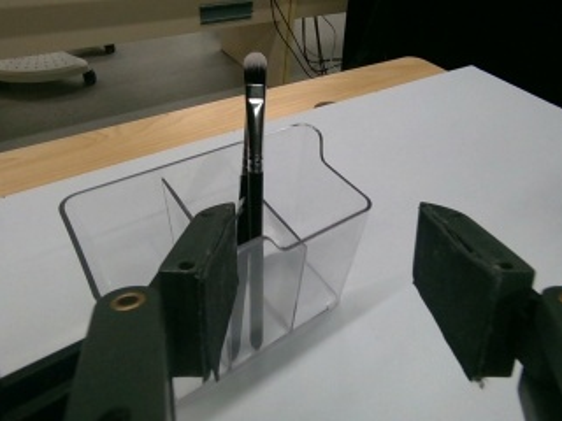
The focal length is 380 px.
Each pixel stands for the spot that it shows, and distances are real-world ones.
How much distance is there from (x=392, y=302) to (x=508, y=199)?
0.17 m

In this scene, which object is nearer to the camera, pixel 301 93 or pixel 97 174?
pixel 97 174

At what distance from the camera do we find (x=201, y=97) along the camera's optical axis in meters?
1.67

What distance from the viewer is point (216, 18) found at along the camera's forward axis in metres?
1.40

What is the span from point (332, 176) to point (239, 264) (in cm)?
8.2

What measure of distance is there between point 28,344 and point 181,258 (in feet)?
0.63

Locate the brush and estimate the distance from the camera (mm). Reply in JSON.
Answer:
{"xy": [253, 165], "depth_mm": 183}

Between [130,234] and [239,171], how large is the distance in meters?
0.06

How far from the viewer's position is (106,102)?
1.58 meters

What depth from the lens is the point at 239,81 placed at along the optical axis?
1814 mm

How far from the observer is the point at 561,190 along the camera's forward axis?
35.3cm

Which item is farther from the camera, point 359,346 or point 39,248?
point 39,248

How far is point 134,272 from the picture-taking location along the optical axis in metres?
0.18

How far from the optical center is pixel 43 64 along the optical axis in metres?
1.52

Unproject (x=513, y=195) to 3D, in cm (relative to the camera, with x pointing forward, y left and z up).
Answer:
(34.2, -21.2, 1.4)

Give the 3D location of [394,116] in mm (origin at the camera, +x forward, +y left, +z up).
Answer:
(429, -128, 106)

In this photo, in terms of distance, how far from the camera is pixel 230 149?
19.0 cm

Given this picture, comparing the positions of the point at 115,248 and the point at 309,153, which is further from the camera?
the point at 309,153
